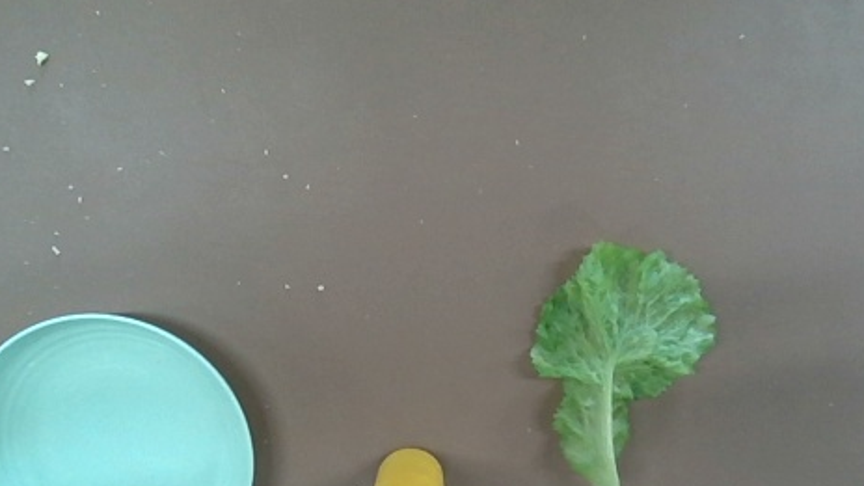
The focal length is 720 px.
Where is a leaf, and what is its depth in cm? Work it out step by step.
Position in the image: (624, 330)
Opposite edges: (559, 437), (668, 259)
Size in pixels = √((668 - 559)² + (437 - 259)²) = 209 px
Actual size ≈ 14.2 cm
Distance from the camera = focal length × actual size / size in pixels = 720 × 14.2 / 209 = 48.9 cm
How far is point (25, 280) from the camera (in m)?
0.484
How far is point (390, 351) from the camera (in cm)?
50.0
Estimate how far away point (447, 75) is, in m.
0.464
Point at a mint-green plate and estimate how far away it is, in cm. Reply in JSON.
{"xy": [107, 447], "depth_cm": 50.5}
